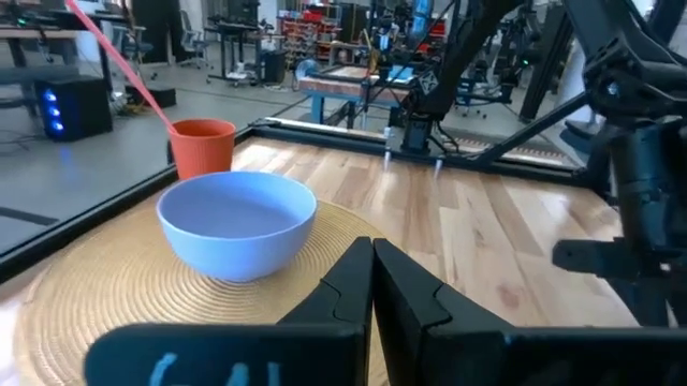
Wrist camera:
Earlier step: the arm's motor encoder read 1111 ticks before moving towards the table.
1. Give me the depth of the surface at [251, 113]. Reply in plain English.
Estimated at 377.6cm.
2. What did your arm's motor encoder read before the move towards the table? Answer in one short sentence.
It read 1111 ticks.
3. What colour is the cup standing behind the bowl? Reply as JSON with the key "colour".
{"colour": "orange"}
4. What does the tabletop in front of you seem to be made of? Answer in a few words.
Light-coloured wood
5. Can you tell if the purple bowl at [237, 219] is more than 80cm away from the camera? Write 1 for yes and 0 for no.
0
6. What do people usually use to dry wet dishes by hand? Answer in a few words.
A tea towel
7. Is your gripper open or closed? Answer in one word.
Closed
